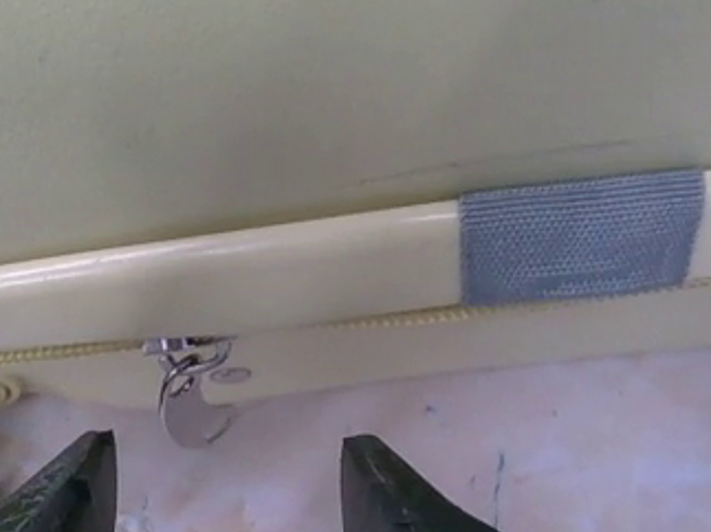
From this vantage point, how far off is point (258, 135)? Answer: 100 mm
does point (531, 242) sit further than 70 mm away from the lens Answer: Yes
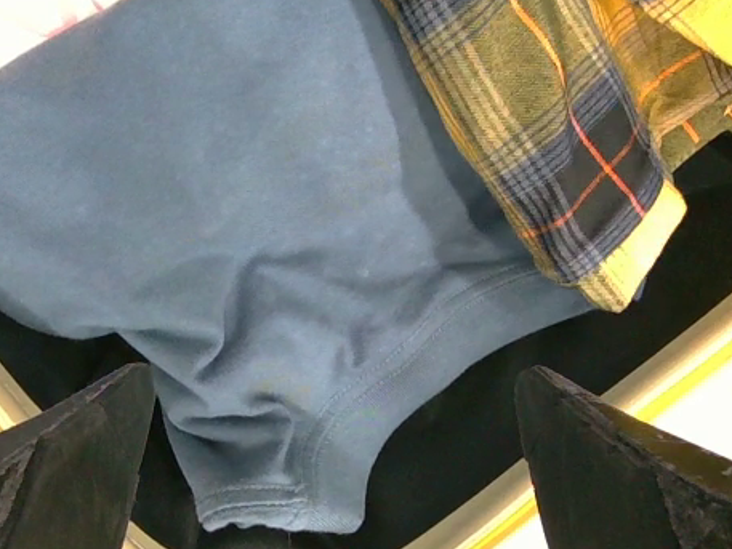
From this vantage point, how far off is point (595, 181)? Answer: 219 mm
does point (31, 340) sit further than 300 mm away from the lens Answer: No
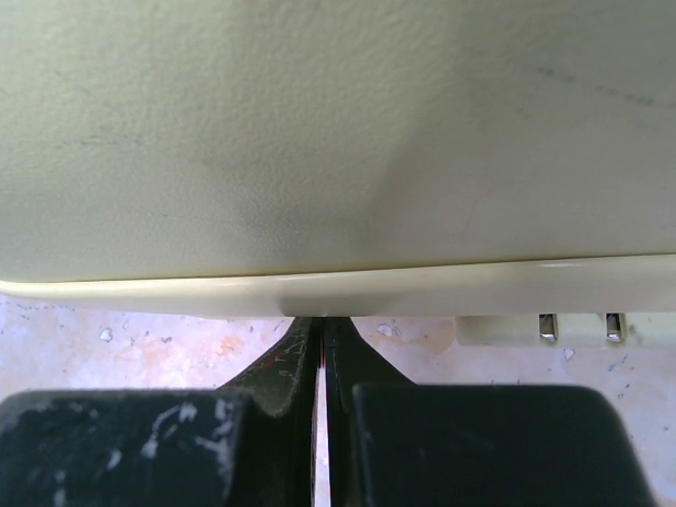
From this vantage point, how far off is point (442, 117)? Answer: 62 mm
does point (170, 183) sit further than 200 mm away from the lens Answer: No
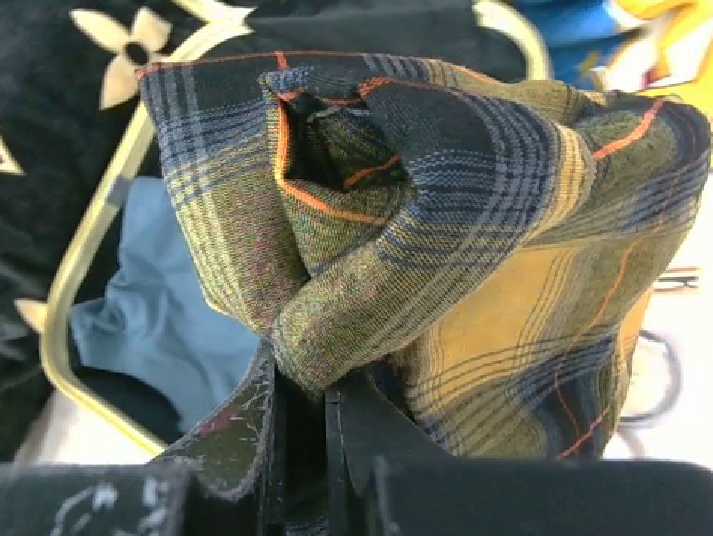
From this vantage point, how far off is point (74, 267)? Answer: 567 mm
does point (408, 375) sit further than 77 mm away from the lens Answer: Yes
